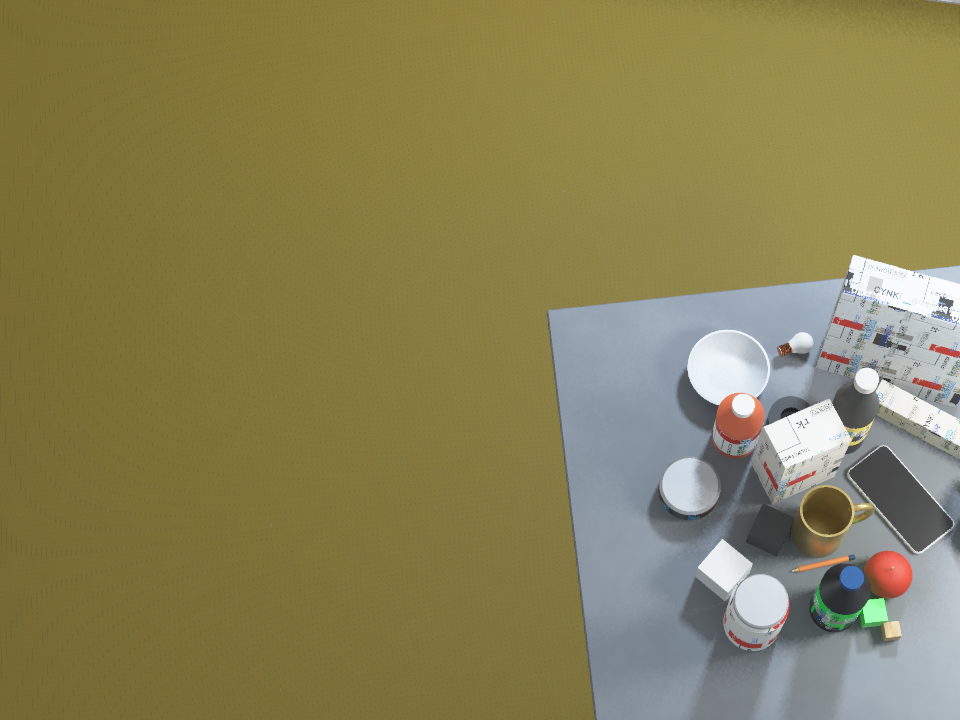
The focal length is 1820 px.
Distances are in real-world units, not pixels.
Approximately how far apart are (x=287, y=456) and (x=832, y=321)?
133.0 centimetres

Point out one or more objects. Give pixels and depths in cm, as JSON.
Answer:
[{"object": "block", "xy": [891, 631], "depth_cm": 244.6}, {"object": "bowl", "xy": [728, 365], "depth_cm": 260.8}]

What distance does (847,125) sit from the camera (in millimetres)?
3626

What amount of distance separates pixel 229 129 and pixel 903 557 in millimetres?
1799

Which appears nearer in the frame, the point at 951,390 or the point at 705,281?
the point at 951,390

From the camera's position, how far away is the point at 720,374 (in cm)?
260.4

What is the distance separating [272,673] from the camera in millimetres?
3299

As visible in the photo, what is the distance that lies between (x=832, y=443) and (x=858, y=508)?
0.108 meters

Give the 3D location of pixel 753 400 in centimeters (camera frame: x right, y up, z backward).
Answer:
(36.7, -5.4, -244.3)

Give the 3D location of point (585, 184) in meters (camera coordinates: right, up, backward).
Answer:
(0.209, 0.348, -3.610)

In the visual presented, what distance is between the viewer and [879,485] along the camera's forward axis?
253.1cm

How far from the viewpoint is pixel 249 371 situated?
11.504 feet

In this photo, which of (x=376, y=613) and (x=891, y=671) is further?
(x=376, y=613)

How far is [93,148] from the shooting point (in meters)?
3.693

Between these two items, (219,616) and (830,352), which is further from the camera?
(219,616)

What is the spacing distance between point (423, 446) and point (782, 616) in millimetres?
1215

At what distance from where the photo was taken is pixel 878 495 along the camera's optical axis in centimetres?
252.6

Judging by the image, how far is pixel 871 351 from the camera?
97.84 inches
